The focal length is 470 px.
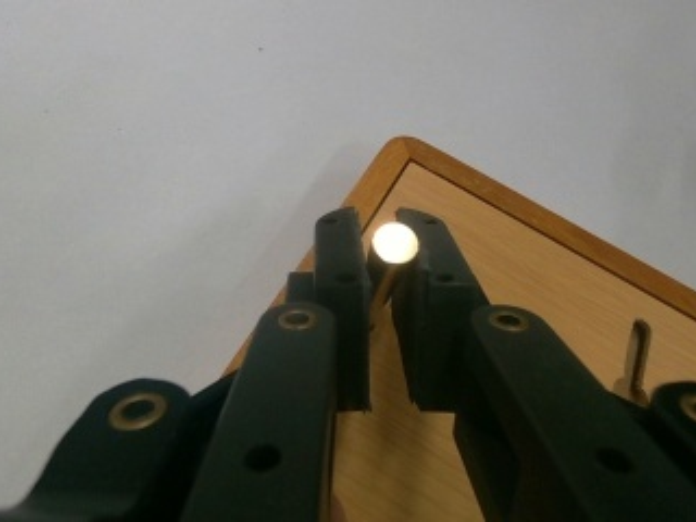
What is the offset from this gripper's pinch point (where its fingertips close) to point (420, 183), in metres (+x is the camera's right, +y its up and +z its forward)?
(0.016, 0.016, 0.019)

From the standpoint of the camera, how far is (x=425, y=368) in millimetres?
78

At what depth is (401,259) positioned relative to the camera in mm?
90

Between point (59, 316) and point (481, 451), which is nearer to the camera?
point (481, 451)

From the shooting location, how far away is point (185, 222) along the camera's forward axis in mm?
133

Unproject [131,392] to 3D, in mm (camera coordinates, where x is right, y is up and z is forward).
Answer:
(-28, -17, 62)

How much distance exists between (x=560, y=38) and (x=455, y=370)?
0.21 metres

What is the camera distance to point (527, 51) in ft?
0.70

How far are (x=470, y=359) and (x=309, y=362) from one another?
0.080ft

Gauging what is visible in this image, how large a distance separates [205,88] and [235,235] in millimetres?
56

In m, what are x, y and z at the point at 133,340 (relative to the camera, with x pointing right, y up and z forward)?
(-0.054, -0.020, 0.117)

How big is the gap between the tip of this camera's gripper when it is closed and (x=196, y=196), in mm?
58

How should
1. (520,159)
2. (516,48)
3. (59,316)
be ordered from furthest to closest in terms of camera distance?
1. (516,48)
2. (520,159)
3. (59,316)

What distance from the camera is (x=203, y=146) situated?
14.5cm

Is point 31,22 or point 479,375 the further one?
point 31,22

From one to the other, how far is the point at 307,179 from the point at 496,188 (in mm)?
58

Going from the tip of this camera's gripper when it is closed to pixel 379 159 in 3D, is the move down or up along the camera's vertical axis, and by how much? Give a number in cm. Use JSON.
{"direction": "up", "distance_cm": 2.3}

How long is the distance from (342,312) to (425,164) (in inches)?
2.66

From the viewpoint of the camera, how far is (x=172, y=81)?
0.501ft

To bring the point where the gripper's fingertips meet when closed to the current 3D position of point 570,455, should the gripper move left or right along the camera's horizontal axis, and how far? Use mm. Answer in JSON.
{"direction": "right", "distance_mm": 19}

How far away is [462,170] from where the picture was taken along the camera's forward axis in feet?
0.43

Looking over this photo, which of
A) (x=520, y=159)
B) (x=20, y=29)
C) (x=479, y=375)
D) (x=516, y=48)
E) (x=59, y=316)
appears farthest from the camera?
(x=516, y=48)

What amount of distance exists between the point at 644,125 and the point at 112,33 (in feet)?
0.73

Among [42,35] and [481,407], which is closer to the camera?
[481,407]

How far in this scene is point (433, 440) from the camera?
9.4 centimetres

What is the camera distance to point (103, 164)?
0.13 meters

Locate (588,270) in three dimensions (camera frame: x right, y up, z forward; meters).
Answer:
(0.065, -0.003, 0.127)
